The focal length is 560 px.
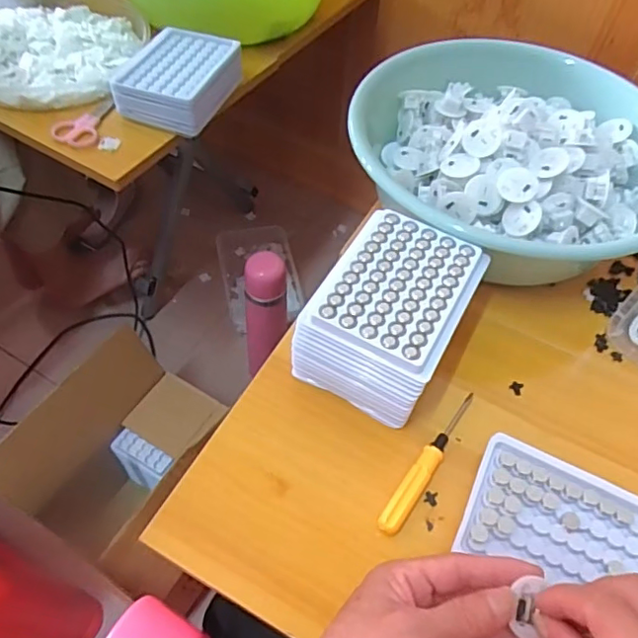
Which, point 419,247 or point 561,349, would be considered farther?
point 561,349

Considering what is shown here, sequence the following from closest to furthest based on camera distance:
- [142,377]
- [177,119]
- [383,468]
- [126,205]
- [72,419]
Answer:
[383,468]
[177,119]
[72,419]
[142,377]
[126,205]

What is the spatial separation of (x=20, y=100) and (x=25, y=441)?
1.243 ft

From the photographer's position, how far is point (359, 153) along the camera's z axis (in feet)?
1.523

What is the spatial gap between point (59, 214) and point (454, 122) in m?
0.550

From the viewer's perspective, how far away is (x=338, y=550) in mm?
376

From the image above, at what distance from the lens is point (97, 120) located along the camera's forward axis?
57.9 cm

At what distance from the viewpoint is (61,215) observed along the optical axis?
78.3cm

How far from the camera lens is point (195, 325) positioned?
3.362ft

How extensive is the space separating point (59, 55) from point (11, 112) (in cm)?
8.0

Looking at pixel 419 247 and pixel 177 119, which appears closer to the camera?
pixel 419 247

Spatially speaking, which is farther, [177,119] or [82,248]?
[82,248]

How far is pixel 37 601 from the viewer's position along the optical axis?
2.044ft

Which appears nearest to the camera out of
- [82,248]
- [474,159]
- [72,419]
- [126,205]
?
[474,159]

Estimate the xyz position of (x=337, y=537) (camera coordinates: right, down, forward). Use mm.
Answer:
(12, 149, 381)

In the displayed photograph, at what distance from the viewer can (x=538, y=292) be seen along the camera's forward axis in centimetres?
50.5

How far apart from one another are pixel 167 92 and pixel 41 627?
607 millimetres

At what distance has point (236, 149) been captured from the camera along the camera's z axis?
1.062 m

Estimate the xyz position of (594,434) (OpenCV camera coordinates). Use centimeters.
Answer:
(21.4, 8.9, 43.5)

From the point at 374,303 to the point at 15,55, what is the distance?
511mm

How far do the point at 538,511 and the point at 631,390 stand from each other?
15.1 centimetres

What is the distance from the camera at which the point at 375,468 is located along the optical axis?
40.9 cm

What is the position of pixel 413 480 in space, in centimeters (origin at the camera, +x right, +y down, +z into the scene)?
(6.6, 11.3, 39.0)
